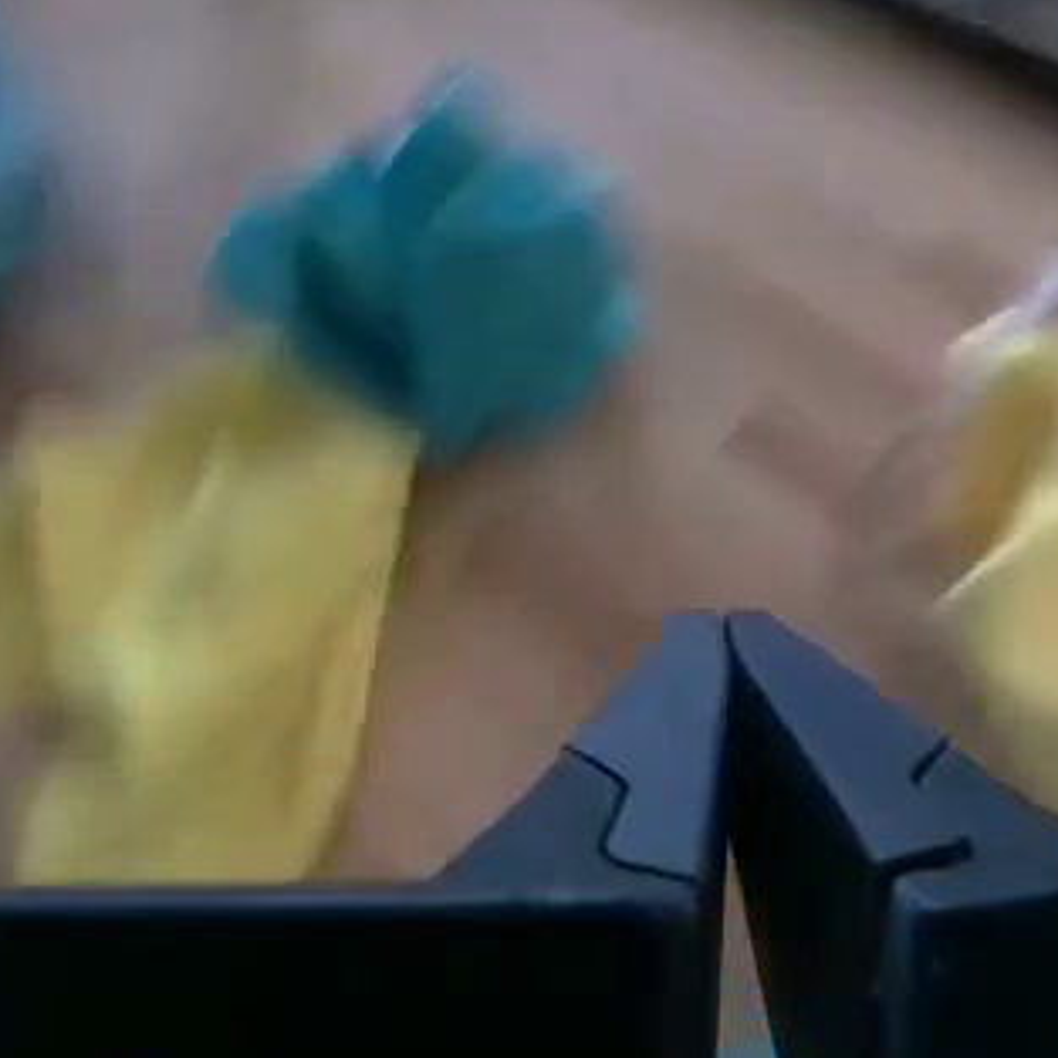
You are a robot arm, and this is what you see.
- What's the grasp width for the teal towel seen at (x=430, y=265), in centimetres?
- 11.7 centimetres
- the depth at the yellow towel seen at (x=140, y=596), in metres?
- 0.341 metres
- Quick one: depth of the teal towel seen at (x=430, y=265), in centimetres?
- 35.2 centimetres
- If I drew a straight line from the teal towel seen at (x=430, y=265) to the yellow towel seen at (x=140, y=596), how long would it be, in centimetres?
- 13.8 centimetres
